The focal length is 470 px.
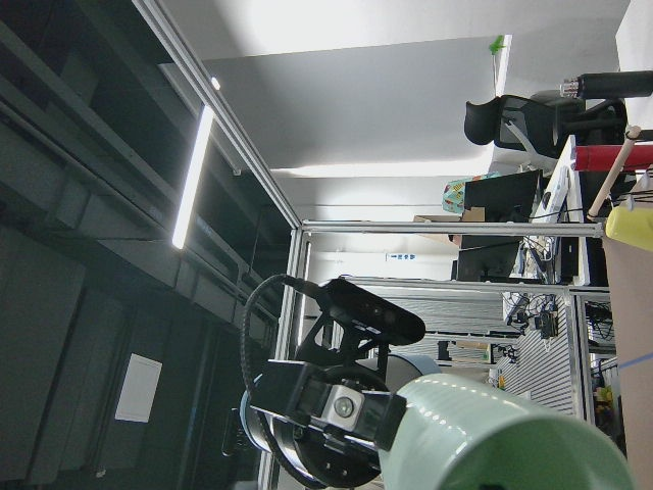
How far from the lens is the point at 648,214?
2.625 feet

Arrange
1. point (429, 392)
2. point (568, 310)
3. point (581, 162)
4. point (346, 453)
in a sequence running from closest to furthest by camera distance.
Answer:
point (429, 392), point (346, 453), point (581, 162), point (568, 310)

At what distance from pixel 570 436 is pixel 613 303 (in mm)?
1309

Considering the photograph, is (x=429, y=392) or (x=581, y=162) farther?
(x=581, y=162)

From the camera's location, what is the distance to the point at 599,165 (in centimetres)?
121.2

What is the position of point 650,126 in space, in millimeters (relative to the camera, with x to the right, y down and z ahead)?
(893, -323, 1292)

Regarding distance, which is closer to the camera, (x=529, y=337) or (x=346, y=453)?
(x=346, y=453)

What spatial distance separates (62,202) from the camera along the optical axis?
2774 mm

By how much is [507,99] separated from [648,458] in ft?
7.670

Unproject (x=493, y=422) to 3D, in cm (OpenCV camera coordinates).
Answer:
(5.3, 5.7, 15.1)

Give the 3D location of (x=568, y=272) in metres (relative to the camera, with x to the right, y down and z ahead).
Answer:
(1.016, 0.121, 1.974)

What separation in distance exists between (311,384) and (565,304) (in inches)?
75.41

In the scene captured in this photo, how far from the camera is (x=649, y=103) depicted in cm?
130.3

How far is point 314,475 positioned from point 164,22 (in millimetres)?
727

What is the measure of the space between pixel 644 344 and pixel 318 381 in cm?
113.5

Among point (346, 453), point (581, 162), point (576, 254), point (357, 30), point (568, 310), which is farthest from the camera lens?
point (357, 30)

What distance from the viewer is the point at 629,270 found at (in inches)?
45.85

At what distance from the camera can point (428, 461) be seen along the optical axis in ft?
0.529

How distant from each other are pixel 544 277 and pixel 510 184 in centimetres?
47.8

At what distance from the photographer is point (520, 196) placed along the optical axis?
85.70 inches

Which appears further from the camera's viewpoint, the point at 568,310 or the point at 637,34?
the point at 568,310

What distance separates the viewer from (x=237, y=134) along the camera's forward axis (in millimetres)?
1042

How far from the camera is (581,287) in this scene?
1885mm
